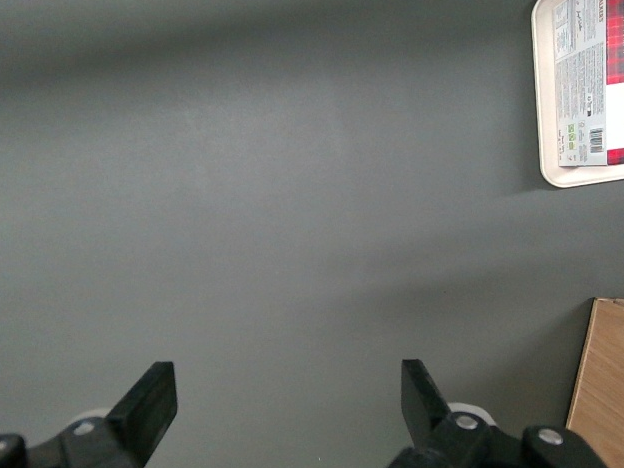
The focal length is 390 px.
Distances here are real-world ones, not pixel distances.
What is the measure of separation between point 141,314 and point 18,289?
0.190m

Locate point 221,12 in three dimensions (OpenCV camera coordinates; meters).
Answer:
(-0.119, -0.291, 0.511)

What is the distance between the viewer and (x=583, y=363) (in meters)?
0.555

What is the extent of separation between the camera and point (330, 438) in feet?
2.009

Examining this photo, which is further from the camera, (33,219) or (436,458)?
(33,219)

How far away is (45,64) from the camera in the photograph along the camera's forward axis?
20.87 inches

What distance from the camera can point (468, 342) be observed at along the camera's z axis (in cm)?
57.3

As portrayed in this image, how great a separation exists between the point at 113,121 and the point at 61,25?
13.8 centimetres

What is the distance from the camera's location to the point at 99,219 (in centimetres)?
56.4

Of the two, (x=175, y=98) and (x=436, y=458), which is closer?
(x=436, y=458)

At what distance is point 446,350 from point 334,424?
0.693 ft

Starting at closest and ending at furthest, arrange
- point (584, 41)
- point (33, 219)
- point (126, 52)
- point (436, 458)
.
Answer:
point (436, 458) → point (584, 41) → point (126, 52) → point (33, 219)

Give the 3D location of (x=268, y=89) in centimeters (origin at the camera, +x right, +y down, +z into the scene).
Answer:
(-5.9, -19.5, 52.6)

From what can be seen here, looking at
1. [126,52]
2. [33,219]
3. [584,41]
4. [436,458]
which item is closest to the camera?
[436,458]

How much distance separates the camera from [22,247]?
1.887 ft

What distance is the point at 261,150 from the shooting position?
0.540 m

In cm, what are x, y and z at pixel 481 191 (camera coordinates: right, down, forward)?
(23.4, -5.9, 53.3)

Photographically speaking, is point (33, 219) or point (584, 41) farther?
point (33, 219)

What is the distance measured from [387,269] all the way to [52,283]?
0.501m

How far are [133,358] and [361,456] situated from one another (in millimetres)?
394

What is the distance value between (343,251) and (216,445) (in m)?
0.382

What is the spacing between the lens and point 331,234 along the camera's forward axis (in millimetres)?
556

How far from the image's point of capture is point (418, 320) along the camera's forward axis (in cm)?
57.2
